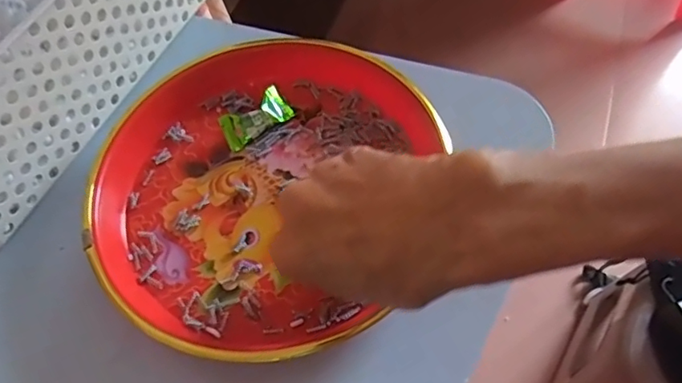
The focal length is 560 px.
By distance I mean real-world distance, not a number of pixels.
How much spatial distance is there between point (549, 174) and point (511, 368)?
864 millimetres

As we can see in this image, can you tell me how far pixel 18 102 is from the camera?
1.071 feet

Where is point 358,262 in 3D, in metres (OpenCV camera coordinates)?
(0.007, 0.029, 0.229)

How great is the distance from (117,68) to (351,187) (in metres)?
0.24

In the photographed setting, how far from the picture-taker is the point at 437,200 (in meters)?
0.21

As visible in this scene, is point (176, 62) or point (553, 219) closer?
point (553, 219)

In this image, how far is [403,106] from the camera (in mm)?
375

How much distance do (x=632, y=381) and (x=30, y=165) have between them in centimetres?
72.2

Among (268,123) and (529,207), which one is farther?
(268,123)

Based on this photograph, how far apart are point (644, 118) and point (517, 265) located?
1.56m

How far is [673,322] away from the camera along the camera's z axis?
2.161 ft

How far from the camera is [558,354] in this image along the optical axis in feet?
3.12

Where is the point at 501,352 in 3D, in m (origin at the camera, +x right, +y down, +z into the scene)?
(0.281, 0.283, 0.993)

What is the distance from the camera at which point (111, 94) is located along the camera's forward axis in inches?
15.75

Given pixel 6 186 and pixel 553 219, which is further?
pixel 6 186

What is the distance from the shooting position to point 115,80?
0.40 m

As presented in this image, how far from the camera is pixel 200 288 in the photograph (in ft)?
1.10

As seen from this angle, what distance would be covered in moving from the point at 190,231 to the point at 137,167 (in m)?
0.07

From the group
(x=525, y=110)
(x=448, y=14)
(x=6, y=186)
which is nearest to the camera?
(x=6, y=186)

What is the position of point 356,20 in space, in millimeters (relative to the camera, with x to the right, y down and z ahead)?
(52, -564, 1859)

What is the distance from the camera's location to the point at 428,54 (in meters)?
1.87

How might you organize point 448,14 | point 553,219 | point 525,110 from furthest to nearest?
point 448,14 → point 525,110 → point 553,219

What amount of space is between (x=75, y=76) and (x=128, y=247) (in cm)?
11.7
